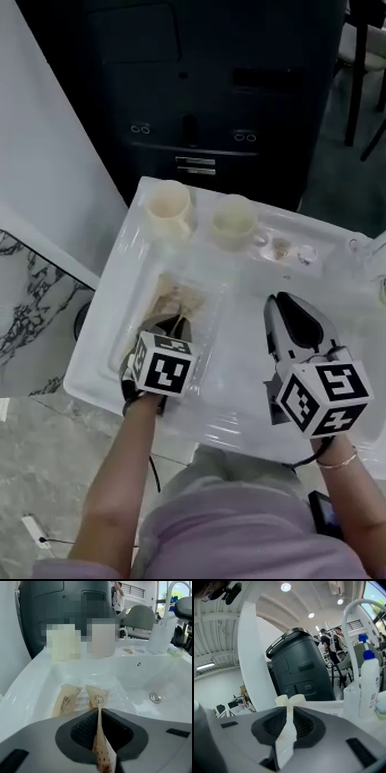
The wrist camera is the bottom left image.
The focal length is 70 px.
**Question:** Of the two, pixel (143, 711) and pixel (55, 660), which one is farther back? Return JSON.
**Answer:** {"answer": "pixel (143, 711)"}

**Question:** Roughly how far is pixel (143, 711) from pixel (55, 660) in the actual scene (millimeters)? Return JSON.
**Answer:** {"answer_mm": 363}

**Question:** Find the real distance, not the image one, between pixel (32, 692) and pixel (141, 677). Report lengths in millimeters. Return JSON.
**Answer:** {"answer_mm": 354}

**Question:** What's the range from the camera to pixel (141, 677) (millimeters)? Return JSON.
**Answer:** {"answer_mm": 281}

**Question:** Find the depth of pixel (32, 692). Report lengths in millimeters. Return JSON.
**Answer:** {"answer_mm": 113}

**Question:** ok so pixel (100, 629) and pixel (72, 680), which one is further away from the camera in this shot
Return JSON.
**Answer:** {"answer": "pixel (72, 680)"}

